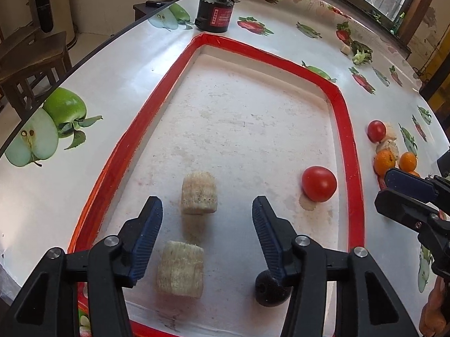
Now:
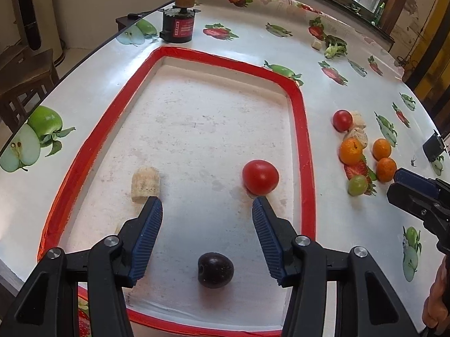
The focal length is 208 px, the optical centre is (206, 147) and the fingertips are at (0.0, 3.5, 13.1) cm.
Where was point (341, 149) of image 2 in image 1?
[377, 161]
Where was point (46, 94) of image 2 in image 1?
[56, 78]
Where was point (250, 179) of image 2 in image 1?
[311, 187]
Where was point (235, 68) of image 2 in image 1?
[279, 66]
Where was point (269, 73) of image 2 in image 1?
[311, 74]
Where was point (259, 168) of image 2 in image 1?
[321, 175]
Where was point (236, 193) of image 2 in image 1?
[289, 203]
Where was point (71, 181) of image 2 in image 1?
[104, 186]
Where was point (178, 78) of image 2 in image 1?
[220, 70]
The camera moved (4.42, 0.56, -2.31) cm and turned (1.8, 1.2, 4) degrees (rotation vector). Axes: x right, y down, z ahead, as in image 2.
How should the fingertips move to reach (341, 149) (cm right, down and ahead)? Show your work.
In image 1: (377, 161)
Lens distortion: too large to triangulate
Estimated depth ≈ 22.9 cm
Right of the camera ≈ 17.7 cm
Down from the camera ≈ 0.3 cm
Offset = (right, down, depth) - fingertips = (17.7, 0.3, 22.9) - (0.0, 3.5, 13.1) = (17.7, -3.2, 9.8) cm
Between the fingers? no
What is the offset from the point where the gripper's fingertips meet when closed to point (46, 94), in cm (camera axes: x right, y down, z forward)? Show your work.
In image 1: (56, 78)
Lens distortion: too large to triangulate
Estimated depth ≈ 19.7 cm
Right of the camera ≈ -20.2 cm
Down from the camera ≈ -6.7 cm
Offset = (right, down, depth) - fingertips = (-20.2, -6.7, 19.7) - (0.0, 3.5, 13.1) = (-20.2, -10.2, 6.6) cm
Between the fingers? no
